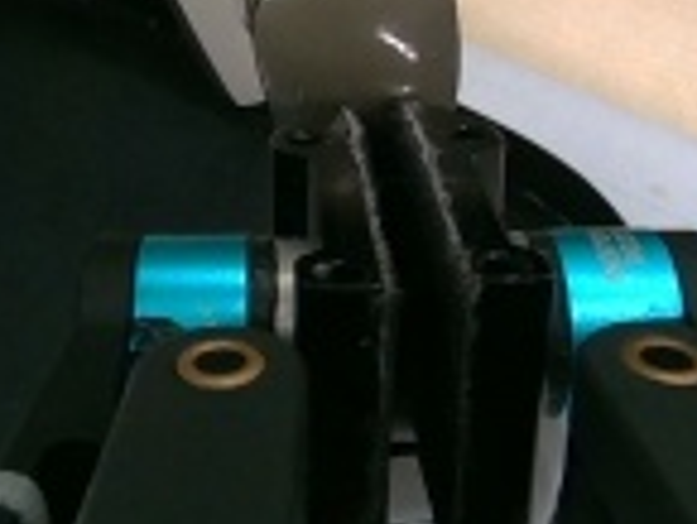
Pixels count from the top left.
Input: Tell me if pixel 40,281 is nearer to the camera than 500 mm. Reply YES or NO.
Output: YES
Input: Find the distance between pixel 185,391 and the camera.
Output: about 68 mm
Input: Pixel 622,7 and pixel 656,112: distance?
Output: about 42 mm
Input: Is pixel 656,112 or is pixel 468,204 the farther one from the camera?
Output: pixel 656,112
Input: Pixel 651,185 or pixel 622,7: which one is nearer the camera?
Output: pixel 651,185
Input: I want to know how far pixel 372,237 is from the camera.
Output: about 87 mm
